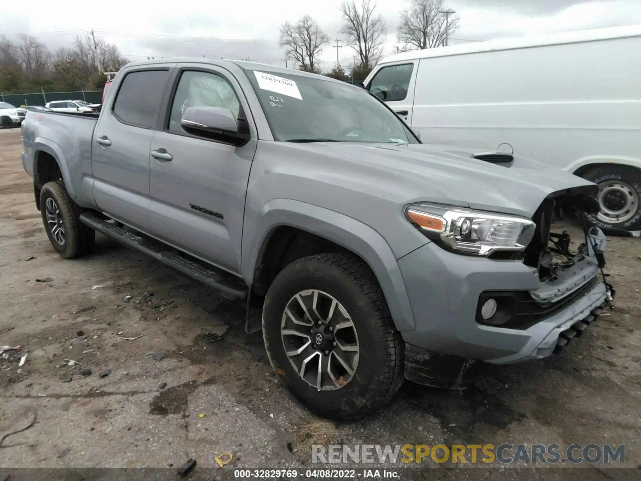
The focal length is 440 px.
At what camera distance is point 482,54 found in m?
5.64

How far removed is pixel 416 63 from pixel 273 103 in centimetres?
440

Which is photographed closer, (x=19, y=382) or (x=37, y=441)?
(x=37, y=441)

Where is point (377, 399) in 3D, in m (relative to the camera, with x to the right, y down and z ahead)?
(0.26, 0.72, 2.01)

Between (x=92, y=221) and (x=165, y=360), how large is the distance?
1945 millimetres

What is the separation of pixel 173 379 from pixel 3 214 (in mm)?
5947

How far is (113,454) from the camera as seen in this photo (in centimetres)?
204

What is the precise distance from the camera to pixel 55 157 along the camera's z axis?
14.1ft

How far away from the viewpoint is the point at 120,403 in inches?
94.2

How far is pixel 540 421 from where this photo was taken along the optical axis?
2.28 meters

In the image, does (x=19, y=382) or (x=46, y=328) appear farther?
(x=46, y=328)

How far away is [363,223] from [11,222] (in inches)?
252

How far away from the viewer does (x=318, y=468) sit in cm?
200

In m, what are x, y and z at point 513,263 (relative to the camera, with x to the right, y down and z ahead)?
(0.79, 0.09, 1.81)

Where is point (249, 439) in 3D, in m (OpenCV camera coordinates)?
(-0.34, 0.96, 2.15)

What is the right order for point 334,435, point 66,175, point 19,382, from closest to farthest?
1. point 334,435
2. point 19,382
3. point 66,175

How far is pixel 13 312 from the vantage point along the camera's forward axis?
349cm

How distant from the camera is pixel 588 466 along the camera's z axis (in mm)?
1995

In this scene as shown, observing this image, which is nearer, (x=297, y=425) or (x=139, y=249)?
(x=297, y=425)

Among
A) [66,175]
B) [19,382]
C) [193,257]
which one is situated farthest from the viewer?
[66,175]

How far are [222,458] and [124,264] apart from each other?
121 inches

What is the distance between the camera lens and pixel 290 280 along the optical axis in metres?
2.23

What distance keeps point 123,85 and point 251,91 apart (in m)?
1.81
